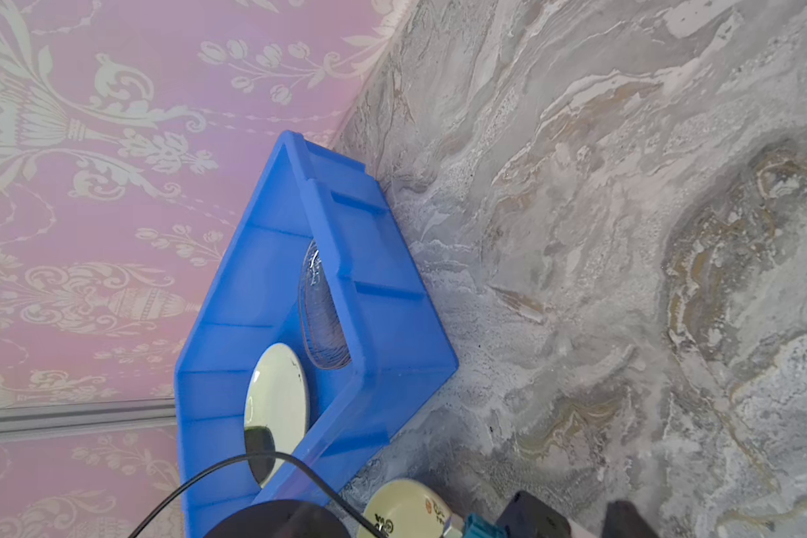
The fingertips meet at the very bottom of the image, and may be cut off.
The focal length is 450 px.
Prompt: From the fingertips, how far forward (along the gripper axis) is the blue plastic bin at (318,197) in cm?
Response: Ignoring sideways offset, the blue plastic bin is ahead of the fingertips along the approach axis by 26 centimetres.

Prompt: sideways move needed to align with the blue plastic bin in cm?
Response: With respect to the gripper tips, the lateral displacement of the blue plastic bin is 10 centimetres to the left.

